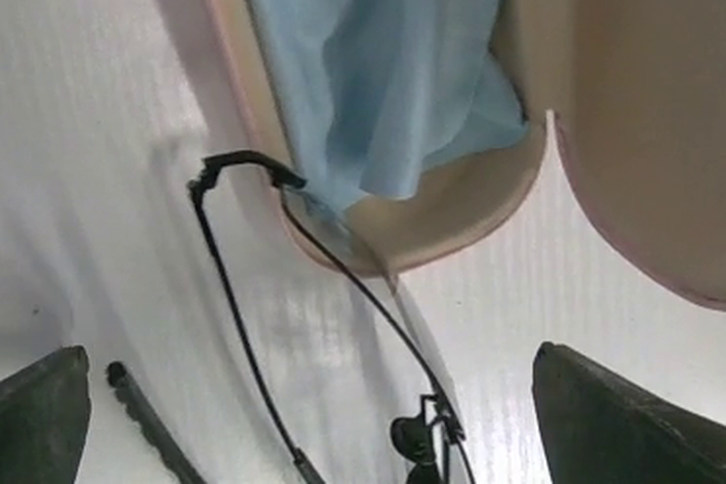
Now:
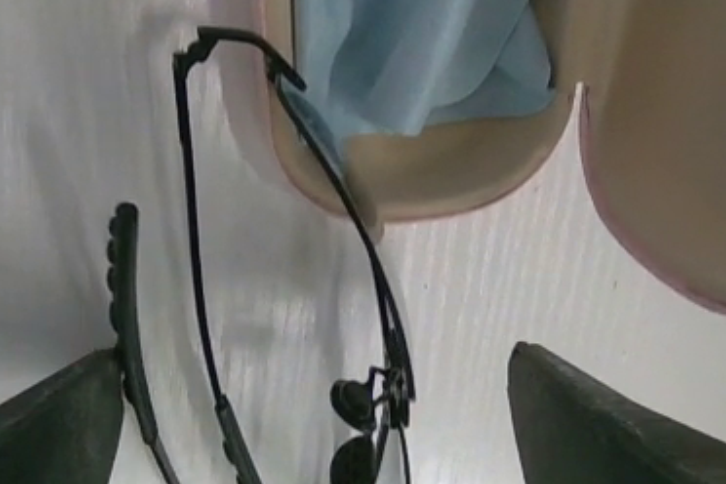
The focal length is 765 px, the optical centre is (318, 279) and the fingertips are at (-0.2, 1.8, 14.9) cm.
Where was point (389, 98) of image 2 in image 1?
[382, 172]
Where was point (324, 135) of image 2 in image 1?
[331, 217]
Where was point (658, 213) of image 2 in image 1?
[643, 224]
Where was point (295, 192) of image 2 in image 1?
[311, 262]
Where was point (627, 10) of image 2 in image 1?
[576, 43]
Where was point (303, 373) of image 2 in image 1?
[362, 407]
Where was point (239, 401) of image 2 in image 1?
[311, 446]
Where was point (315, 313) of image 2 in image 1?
[361, 355]
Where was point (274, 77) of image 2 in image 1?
[278, 185]
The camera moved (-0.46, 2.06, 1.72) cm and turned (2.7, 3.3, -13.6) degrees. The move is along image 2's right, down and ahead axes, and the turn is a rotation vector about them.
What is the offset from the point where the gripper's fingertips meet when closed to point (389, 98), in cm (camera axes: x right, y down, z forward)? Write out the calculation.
Same point in image 1: (382, 172)
Lens distortion: small
With the camera's turn undone = (382, 172) rotated by (-2.7, -3.3, 13.6) degrees = (357, 221)
Parallax in y = 221 - 98 = 123 px
Pixels from centre = 221 - 279 = -58 px
Depth = (focal length * move down - pixels from centre * move ahead) / parallax = (765 * 2.06 - (-58) * 1.72) / 123 = (1575.9 - (-99.76)) / 123 = 1675.66 / 123 = 13.6 cm
Right of the camera = (x - centre x) * depth / focal length = (389 - 318) * 13.6 / 765 = 1.3 cm
Down from the camera = (y - centre y) * depth / focal length = (98 - 279) * 13.6 / 765 = -3.2 cm
From the fingertips = (right, down, depth) - fingertips = (1.3, -3.2, 13.6) - (-0.2, 1.8, 14.9) = (1.5, -5.0, -1.3) cm
Between the fingers? no
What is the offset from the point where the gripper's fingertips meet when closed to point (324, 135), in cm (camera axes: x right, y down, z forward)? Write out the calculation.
Same point in image 1: (331, 217)
Lens distortion: small
With the camera's turn undone = (331, 217) rotated by (-2.7, -3.3, 13.6) degrees = (297, 252)
Parallax in y = 252 - 135 = 117 px
Pixels from centre = 252 - 279 = -27 px
Depth = (focal length * move down - pixels from centre * move ahead) / parallax = (765 * 2.06 - (-27) * 1.72) / 117 = (1575.9 - (-46.44)) / 117 = 1622.34 / 117 = 13.9 cm
Right of the camera = (x - centre x) * depth / focal length = (324 - 318) * 13.9 / 765 = 0.1 cm
Down from the camera = (y - centre y) * depth / focal length = (135 - 279) * 13.9 / 765 = -2.6 cm
From the fingertips = (right, down, depth) - fingertips = (0.1, -2.6, 13.9) - (-0.2, 1.8, 14.9) = (0.3, -4.4, -1.0) cm
Between the fingers? no
